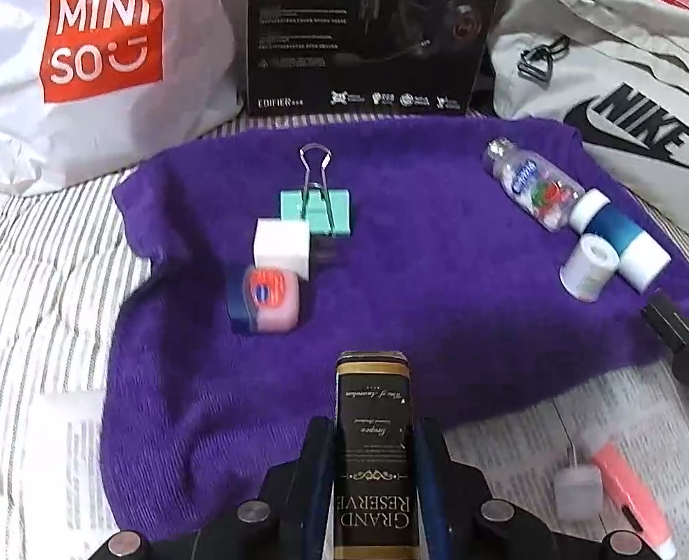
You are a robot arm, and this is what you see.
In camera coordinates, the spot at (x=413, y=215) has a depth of 27.7 centimetres.
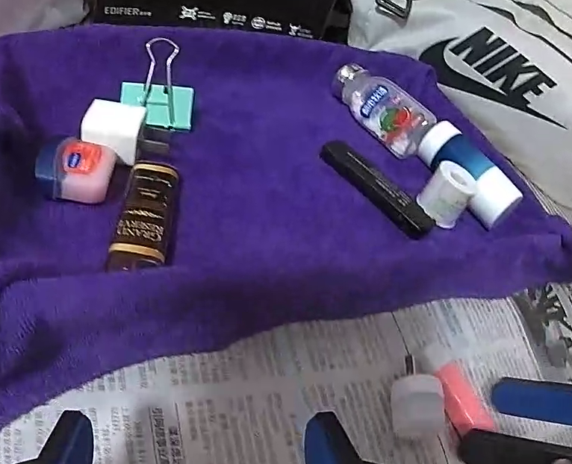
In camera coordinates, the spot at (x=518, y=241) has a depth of 24.0 centimetres.
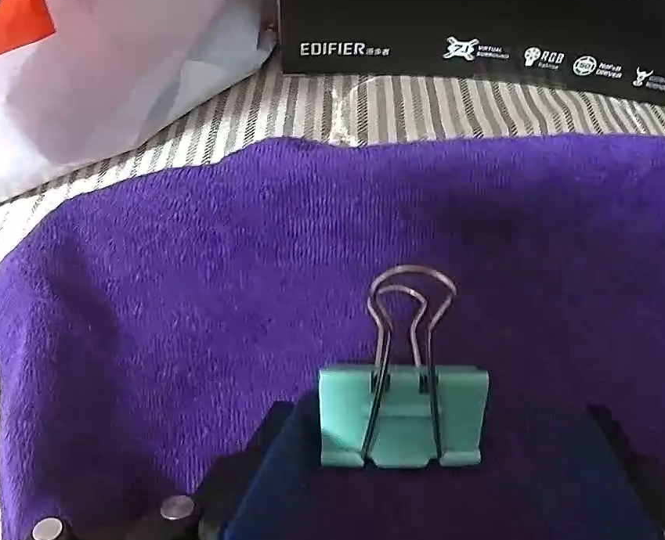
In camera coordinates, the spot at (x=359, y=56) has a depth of 20.1 centimetres.
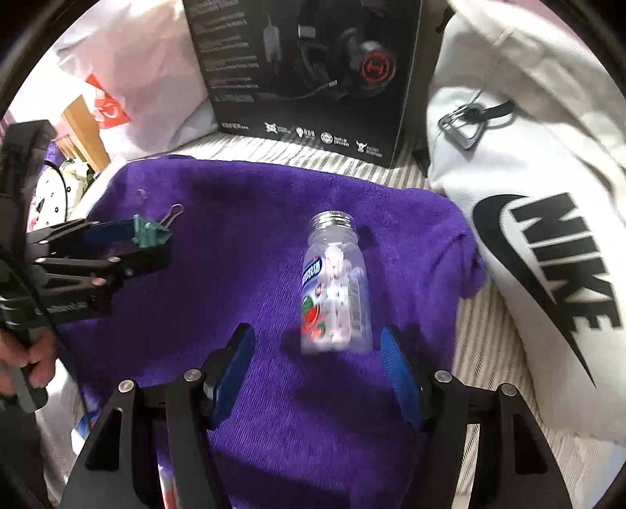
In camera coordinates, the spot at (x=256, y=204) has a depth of 17.8 centimetres.
